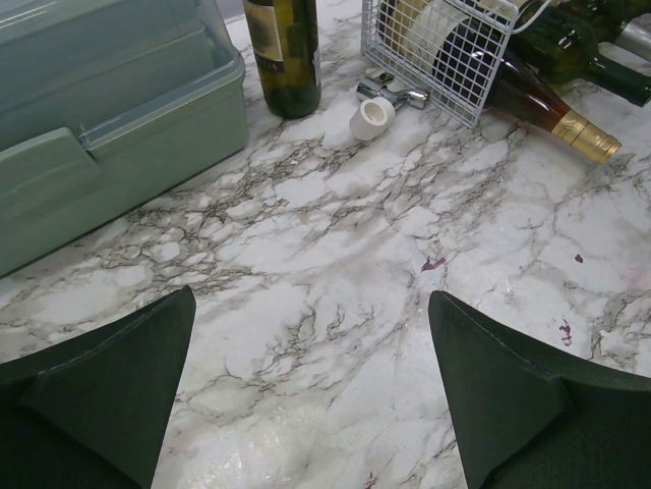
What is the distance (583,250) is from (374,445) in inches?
11.15

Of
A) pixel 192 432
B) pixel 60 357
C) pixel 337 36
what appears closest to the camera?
pixel 60 357

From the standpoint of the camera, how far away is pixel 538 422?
0.072m

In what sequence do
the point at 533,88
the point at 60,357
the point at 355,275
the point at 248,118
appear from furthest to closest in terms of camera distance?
1. the point at 248,118
2. the point at 533,88
3. the point at 355,275
4. the point at 60,357

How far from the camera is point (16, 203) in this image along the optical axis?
337 mm

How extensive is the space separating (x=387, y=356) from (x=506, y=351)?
0.280 m

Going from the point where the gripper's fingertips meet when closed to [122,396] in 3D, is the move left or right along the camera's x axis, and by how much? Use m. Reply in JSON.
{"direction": "left", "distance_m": 0.045}

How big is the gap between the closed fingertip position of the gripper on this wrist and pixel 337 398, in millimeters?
222

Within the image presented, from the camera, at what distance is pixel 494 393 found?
9.2 centimetres

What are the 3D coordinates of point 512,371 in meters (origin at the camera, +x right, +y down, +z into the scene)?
(0.038, 0.025, 0.082)

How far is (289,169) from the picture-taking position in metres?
0.466

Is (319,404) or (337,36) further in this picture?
(337,36)

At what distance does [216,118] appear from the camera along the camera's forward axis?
41.1 cm

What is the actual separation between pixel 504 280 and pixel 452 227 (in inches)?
2.93

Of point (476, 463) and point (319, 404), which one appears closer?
point (476, 463)

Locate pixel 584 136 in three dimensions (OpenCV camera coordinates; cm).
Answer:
(27.0, -12.0, 41.7)

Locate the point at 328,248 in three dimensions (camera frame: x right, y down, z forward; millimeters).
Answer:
(-1, -1, 414)

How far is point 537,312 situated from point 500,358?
32.6cm

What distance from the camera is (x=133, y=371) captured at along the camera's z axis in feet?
0.341

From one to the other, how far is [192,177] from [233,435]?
0.937ft

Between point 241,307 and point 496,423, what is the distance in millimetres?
320

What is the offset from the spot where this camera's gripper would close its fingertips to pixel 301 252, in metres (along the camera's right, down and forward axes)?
(-0.021, -0.016, 0.263)

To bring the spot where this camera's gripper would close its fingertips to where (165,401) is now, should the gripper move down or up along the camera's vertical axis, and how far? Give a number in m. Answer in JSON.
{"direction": "down", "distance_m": 0.029}

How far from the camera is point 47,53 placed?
0.295 metres

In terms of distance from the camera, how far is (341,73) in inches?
21.47

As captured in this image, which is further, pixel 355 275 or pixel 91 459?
pixel 355 275

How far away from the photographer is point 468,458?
0.359 feet
